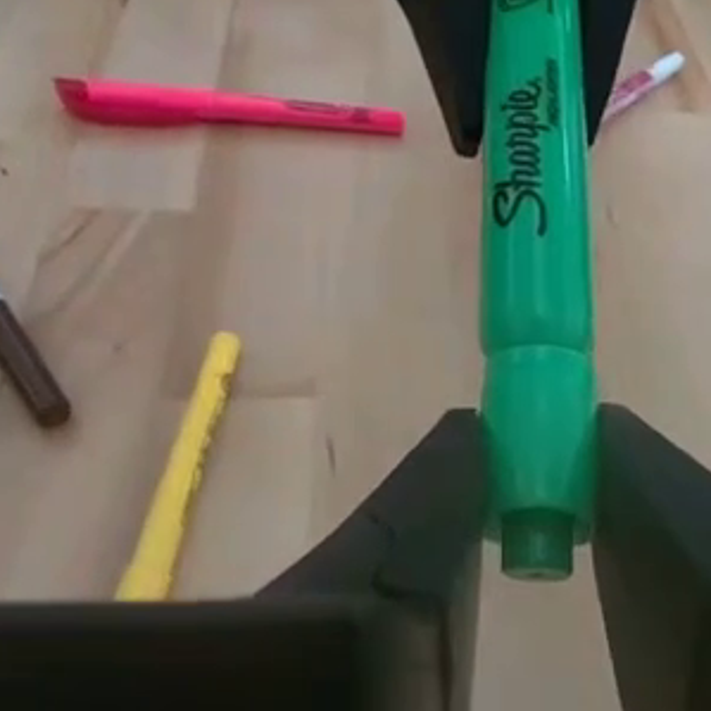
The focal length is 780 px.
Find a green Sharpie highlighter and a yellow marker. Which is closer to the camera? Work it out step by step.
Green Sharpie highlighter: at (533, 189), depth ≈ 11.6 cm
Yellow marker: at (181, 464), depth ≈ 20.9 cm
Comparison: 11.6 < 20.9
Closer: green Sharpie highlighter
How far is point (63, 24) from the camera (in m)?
0.334
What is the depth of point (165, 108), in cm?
29.8
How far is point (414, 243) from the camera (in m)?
0.282
